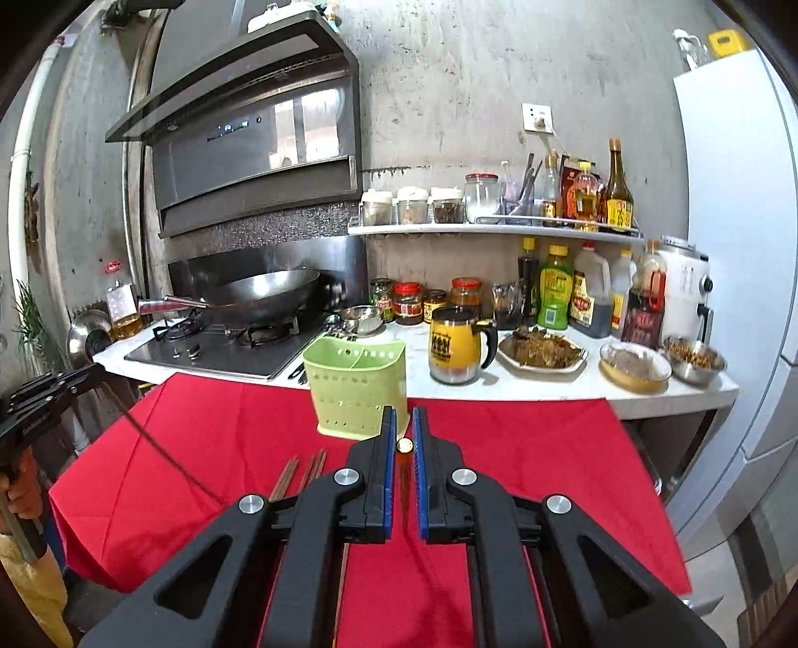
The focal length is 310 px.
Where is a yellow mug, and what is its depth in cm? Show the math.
Position in the image: (455, 347)
Opposite edges: (463, 307), (463, 383)
Apparent size = 383 - 307 = 76 px
Real size ≈ 14.4 cm
Depth = focal length * real size / apparent size = 310 * 14.4 / 76 = 58.7 cm
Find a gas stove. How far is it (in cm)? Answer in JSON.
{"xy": [220, 349], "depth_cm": 76.2}
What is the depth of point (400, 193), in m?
0.717
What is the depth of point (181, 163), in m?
0.779
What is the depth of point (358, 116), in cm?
69.5
